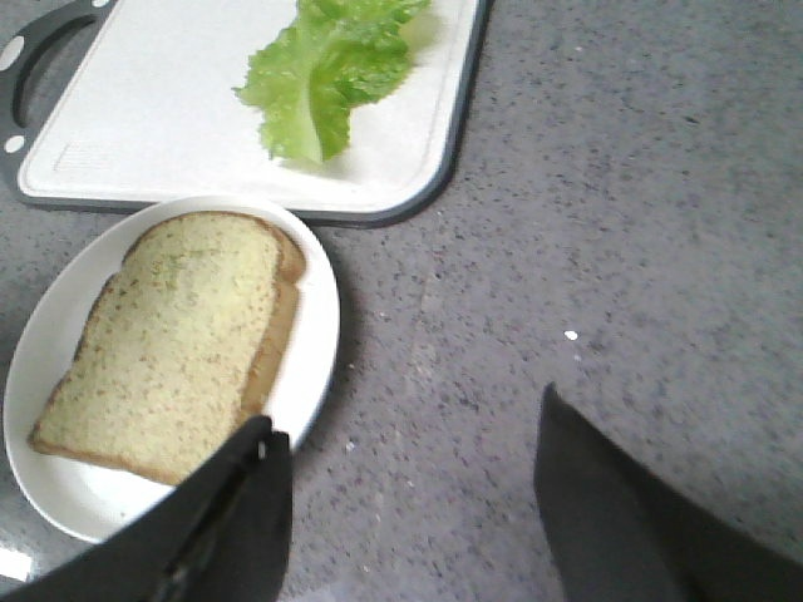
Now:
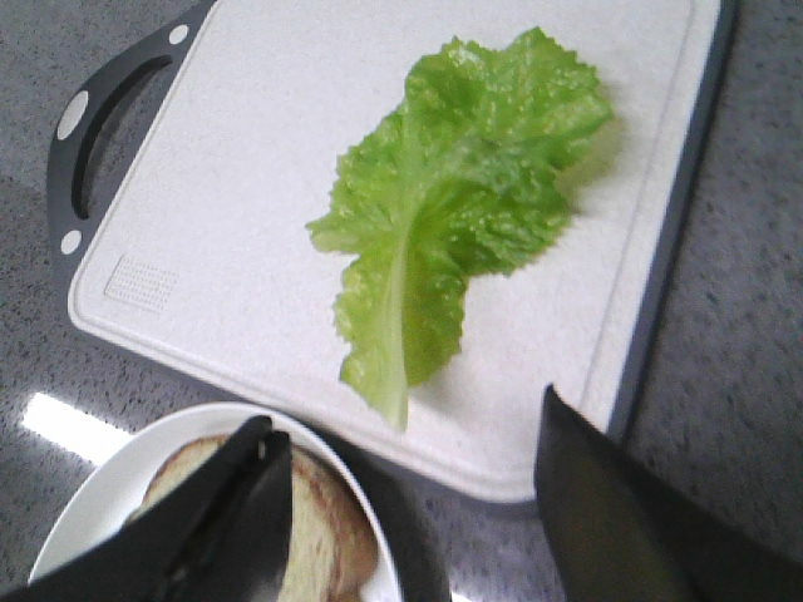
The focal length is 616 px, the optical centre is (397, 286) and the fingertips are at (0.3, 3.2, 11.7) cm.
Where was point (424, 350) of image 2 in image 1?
[326, 139]
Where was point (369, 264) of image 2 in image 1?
[281, 101]
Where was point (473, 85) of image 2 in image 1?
[343, 6]
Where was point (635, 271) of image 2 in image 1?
[451, 88]
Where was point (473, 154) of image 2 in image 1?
[348, 27]
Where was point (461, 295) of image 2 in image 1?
[346, 116]
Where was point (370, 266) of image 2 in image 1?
[283, 102]
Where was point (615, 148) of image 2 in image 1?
[434, 31]
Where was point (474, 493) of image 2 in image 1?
[366, 212]
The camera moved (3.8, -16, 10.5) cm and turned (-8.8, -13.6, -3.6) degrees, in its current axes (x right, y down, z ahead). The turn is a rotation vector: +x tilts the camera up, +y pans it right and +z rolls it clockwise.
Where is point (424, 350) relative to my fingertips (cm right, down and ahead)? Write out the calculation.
Same point in image 1: (326, 139)
Lens distortion: small
With the camera's turn undone = (326, 139) rotated by (8.8, 13.6, 3.6) degrees = (486, 34)
Disparity in y = 34 - 350 = -316 px
Pixels from centre = 34 - 286 = -252 px
Depth = (focal length × move down - pixels from centre × move ahead) / disparity = (616 × (-16) - (-252) × 10.5) / (-316) = (-9856 - (-2646)) / (-316) = -7210 / (-316) = 22.8 cm
Right of the camera = (x - centre x) × depth / focal length = (424 - 397) × 22.8 / 616 = 1.0 cm
Down from the camera = (y - centre y) × depth / focal length = (350 - 286) × 22.8 / 616 = 2.4 cm
From the fingertips = (right, down, depth) - fingertips = (1.0, 2.4, 22.8) - (0.3, 3.2, 11.7) = (0.7, -0.8, 11.1) cm
Between the fingers? no
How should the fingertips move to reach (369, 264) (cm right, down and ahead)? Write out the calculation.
Same point in image 1: (281, 101)
Lens distortion: small
With the camera's turn undone = (281, 101) rotated by (8.8, 13.6, 3.6) degrees = (442, -7)
Disparity in y = -7 - 264 = -271 px
Pixels from centre = -7 - 286 = -293 px
Depth = (focal length × move down - pixels from centre × move ahead) / disparity = (616 × (-16) - (-293) × 10.5) / (-271) = (-9856 - (-3076.5)) / (-271) = -6779.5 / (-271) = 25.0 cm
Right of the camera = (x - centre x) × depth / focal length = (369 - 397) × 25.0 / 616 = -1.1 cm
Down from the camera = (y - centre y) × depth / focal length = (264 - 286) × 25.0 / 616 = -0.9 cm
From the fingertips = (right, down, depth) - fingertips = (-1.1, -0.9, 25.0) - (0.3, 3.2, 11.7) = (-1.4, -4.1, 13.3) cm
Between the fingers? no
